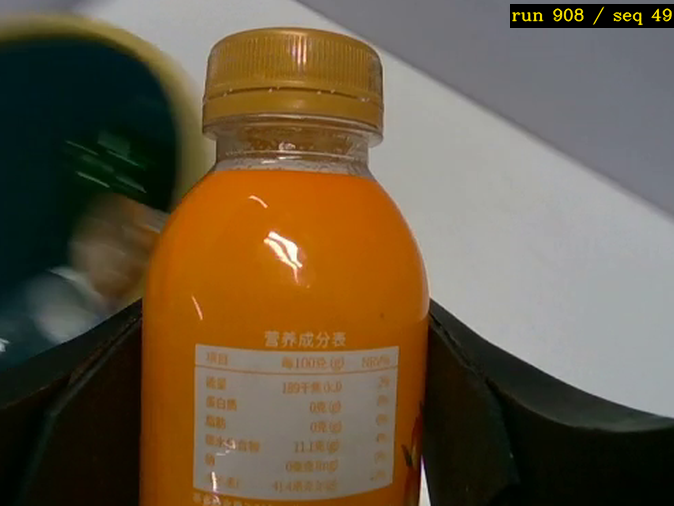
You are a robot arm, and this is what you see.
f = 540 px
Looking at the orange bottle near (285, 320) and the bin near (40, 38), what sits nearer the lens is the orange bottle.
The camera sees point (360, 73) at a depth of 10.6 cm.
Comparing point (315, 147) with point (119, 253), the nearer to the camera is point (315, 147).
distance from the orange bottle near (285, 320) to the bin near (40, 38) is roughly 30.8 cm
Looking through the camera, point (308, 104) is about 10.0 cm away.
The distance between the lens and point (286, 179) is 9.8 cm.
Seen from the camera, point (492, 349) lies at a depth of 10.2 cm.
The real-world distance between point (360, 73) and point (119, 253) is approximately 32.1 cm.
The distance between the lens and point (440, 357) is 10.8 cm.
